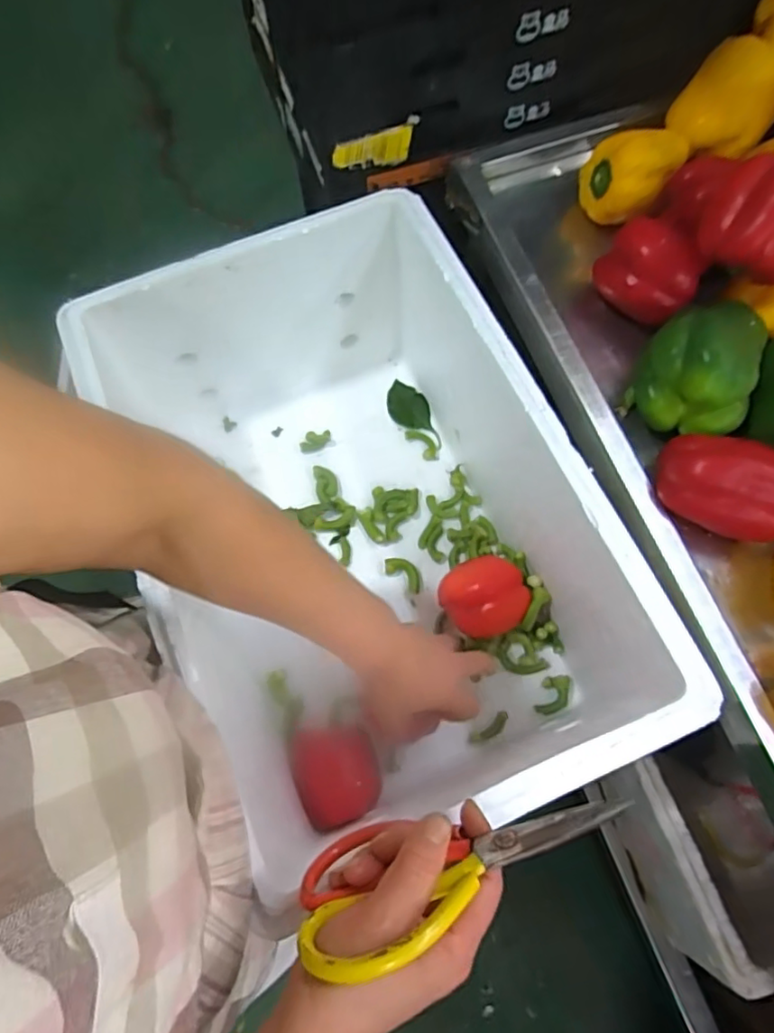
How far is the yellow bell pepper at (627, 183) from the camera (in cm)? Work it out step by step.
Endpoints: (665, 128), (591, 222)
Physical size ≈ 10.7 cm
Size in the image = √((665 - 591)² + (222 - 128)²) = 120 px
Focal length ≈ 590 px
Distance from the camera = focal length × physical size / size in the image = 590 × 10.7 / 120 = 52.6 cm
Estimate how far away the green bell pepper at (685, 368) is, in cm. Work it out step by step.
Endpoints: (631, 374), (760, 373)
Physical size ≈ 10.2 cm
Size in the image = √((760 - 631)² + (374 - 373)²) = 129 px
Distance from the camera = focal length × physical size / size in the image = 590 × 10.2 / 129 = 46.7 cm
